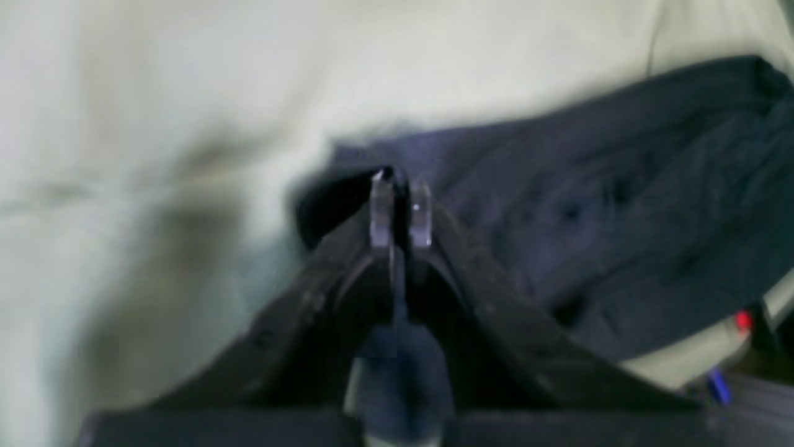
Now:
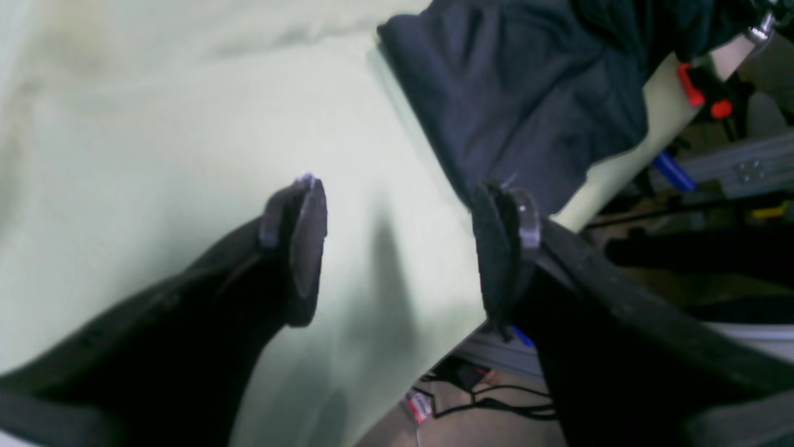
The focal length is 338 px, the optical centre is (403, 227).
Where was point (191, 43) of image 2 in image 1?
[534, 105]
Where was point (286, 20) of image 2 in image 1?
[598, 91]
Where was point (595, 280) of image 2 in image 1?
on the gripper
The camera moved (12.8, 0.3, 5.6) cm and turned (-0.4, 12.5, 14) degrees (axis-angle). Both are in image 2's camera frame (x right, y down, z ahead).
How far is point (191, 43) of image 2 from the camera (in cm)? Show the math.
In image 1: (534, 105)
Lens distortion: small
Without the rotation = (534, 105) rotated by (0.4, -12.5, -14) degrees = (424, 90)
Shift in x = 424 - 191 = 233 px
Pixels from centre = 424 - 403 = 21 px
Depth = (focal length · move right - pixels from centre · move ahead) / shift = (338 · 12.8 - 21 · 5.6) / 233 = (4326.4 - 117.6) / 233 = 4208.8 / 233 = 18.1 cm
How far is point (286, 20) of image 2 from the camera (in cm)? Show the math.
In image 1: (598, 91)
Lens distortion: small
Without the rotation = (598, 91) rotated by (0.4, -12.5, -14) degrees = (476, 68)
Shift in x = 476 - 286 = 190 px
Pixels from centre = 476 - 403 = 73 px
Depth = (focal length · move right - pixels from centre · move ahead) / shift = (338 · 12.8 - 73 · 5.6) / 190 = (4326.4 - 408.8) / 190 = 3917.6 / 190 = 20.6 cm
